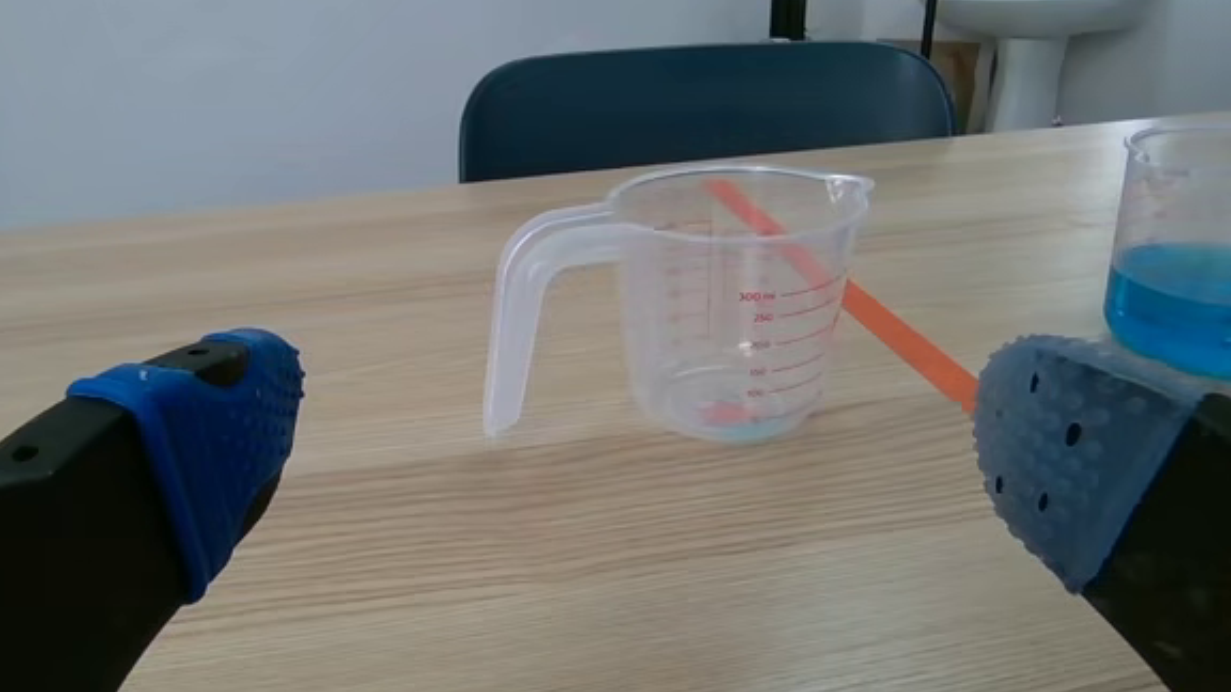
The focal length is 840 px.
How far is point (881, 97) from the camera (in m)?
0.749
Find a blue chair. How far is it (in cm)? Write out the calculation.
Location: (699, 103)
Opposite edges: (459, 123), (940, 77)
Apparent size = sqrt((940 - 459)**2 + (123 - 77)**2) = 483 px
True size ~ 42.9 cm
Distance = focal length * true size / apparent size = 840 * 42.9 / 483 = 74.6 cm
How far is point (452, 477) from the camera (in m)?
0.315
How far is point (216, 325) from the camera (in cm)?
45.2
